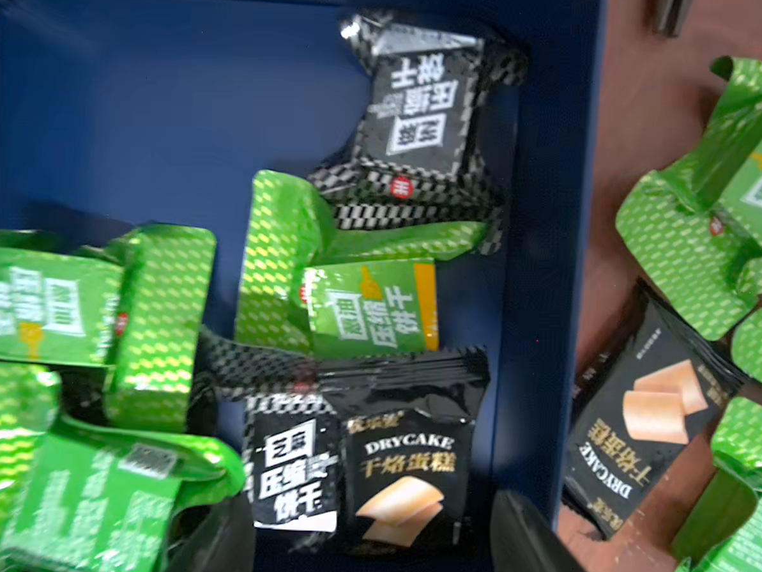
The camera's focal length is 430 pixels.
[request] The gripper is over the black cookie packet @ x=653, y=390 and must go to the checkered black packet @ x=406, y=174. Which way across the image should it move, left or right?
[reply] left
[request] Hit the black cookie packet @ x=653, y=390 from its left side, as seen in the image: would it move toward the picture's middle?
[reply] no
